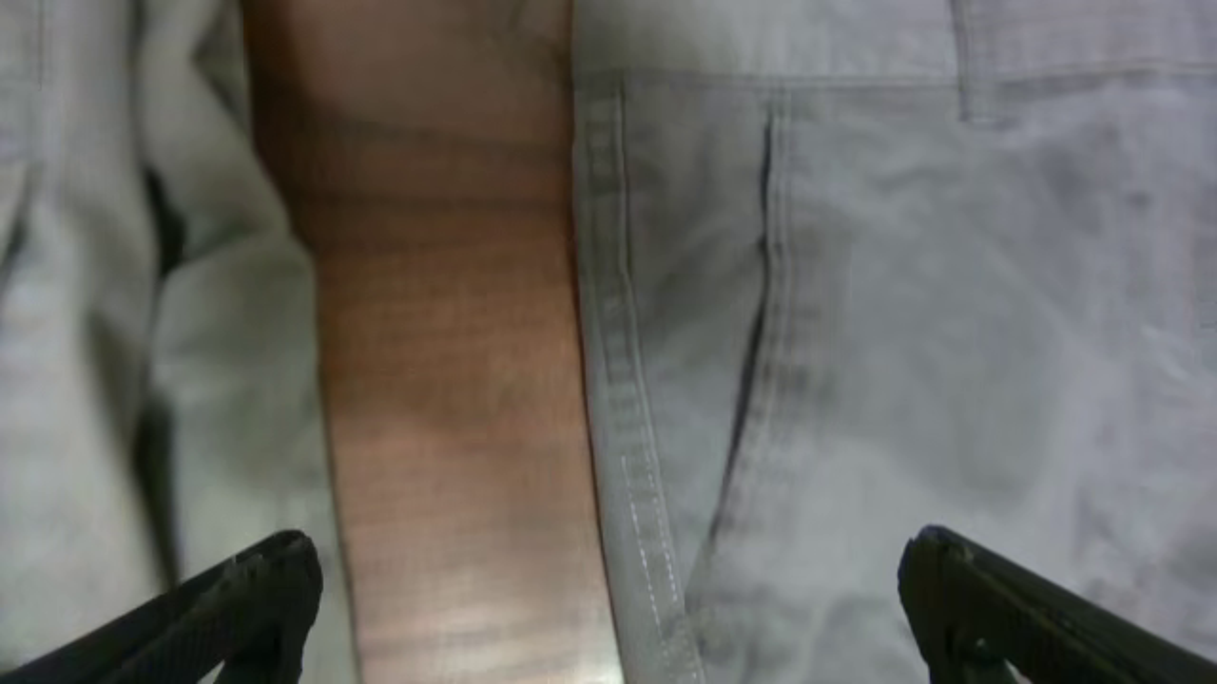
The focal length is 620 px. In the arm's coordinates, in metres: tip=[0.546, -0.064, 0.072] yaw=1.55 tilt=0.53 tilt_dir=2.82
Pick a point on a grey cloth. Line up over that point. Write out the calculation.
Grey cloth: at (898, 179)
Where the gripper would land: (562, 475)
Offset right in the picture ≈ 0.102 m
Offset up in the picture ≈ 0.089 m
Picture right, in the arm's axes = (cos(yaw), sin(yaw)) = (cos(1.55), sin(1.55)) = (0.021, 1.000)
Picture up, in the arm's axes = (-sin(yaw), cos(yaw)) = (-1.000, 0.021)
Move = offset right × picture right + offset up × picture up = 0.102 × (0.021, 1.000) + 0.089 × (-1.000, 0.021) = (-0.087, 0.104) m
Goal = tip + move = (0.546, -0.064) + (-0.087, 0.104) = (0.459, 0.040) m
Length of the move = √((-0.087)² + 0.104²) = 0.136 m
Already lined up (within 0.02 m)? 0.136 ≥ 0.02, so no
